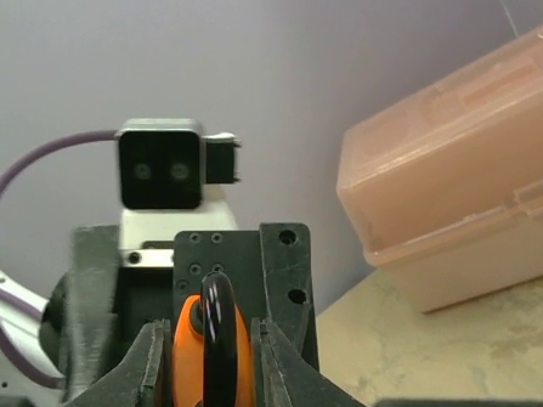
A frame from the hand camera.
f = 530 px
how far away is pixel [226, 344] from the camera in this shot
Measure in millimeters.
About 109 mm.
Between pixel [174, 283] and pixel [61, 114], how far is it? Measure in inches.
About 21.6 in.
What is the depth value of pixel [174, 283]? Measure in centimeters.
About 21.4 cm.
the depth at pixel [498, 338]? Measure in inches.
About 23.3 in.
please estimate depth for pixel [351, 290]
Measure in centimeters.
About 82.4 cm.
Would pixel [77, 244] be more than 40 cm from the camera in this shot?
No.
